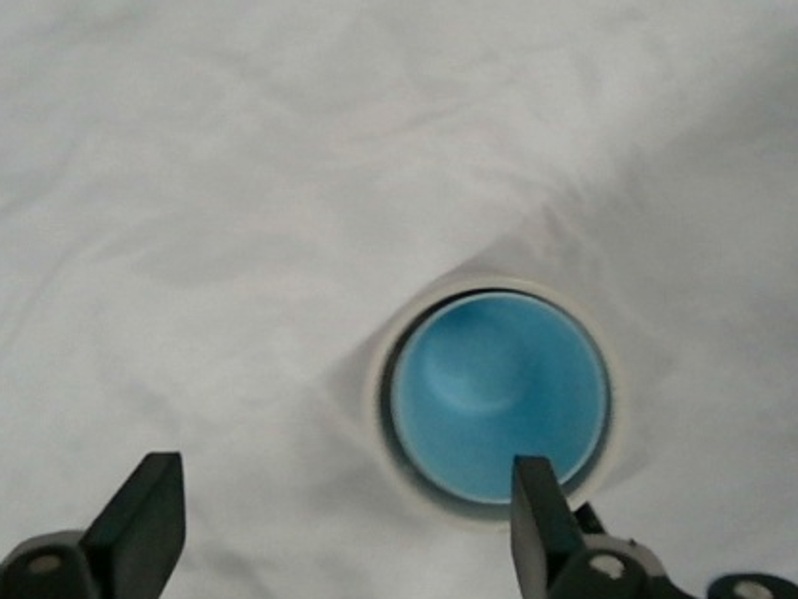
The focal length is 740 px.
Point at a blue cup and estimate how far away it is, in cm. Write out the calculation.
Pixel: (494, 379)
Edges: (391, 430), (601, 358)
Size in the image = sqrt((601 - 391)**2 + (430 - 358)**2) = 222 px
Real size ~ 9.7 cm
Distance from the camera = focal length * real size / size in the image = 740 * 9.7 / 222 = 32.3 cm
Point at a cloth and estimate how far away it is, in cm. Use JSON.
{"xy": [636, 41], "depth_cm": 33.6}
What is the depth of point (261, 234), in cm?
34.4
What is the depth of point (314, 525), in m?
0.353
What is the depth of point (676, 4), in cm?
33.5
